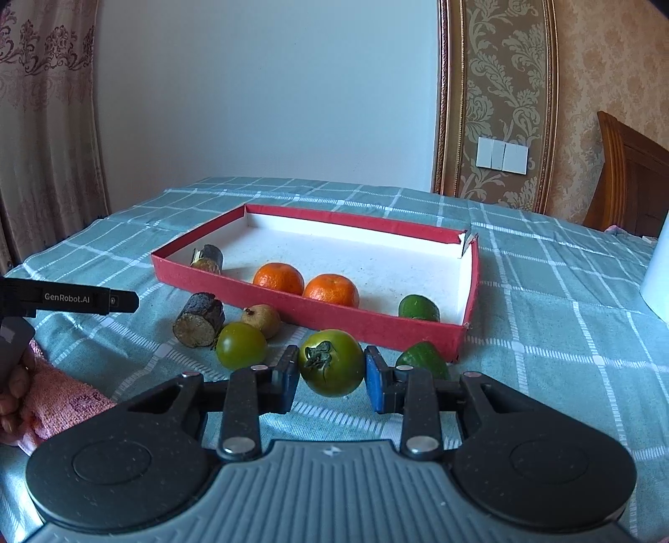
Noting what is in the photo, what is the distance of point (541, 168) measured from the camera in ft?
2.543

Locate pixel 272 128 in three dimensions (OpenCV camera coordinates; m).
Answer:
(-0.182, -0.469, 0.886)

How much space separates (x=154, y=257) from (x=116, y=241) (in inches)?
8.33

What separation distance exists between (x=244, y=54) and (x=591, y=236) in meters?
1.073

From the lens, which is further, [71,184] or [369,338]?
[71,184]

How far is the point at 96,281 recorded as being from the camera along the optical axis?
0.317 metres

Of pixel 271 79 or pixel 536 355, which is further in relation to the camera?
pixel 271 79

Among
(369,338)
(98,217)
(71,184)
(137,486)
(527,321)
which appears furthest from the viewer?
(98,217)

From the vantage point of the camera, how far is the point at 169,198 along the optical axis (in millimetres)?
649

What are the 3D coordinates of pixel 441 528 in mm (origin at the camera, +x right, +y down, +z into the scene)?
(17, 38, 34)

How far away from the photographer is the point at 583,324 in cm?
24.7

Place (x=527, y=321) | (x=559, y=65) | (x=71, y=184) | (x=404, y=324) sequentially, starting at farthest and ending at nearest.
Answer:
(x=71, y=184) → (x=559, y=65) → (x=527, y=321) → (x=404, y=324)

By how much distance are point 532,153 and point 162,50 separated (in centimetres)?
128.1

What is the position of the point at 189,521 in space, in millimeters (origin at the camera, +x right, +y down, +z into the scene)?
(-22, 38, 34)

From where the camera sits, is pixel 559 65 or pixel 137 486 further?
pixel 559 65

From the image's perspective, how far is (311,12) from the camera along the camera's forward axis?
2.261ft

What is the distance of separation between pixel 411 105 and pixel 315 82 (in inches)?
11.46

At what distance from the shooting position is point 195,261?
0.288 metres

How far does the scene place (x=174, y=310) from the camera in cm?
27.0

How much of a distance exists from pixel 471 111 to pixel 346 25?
1.467ft

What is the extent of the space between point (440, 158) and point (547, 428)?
87.6 cm

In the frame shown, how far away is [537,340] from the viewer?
0.764 feet

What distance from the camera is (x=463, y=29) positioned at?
60.9 cm
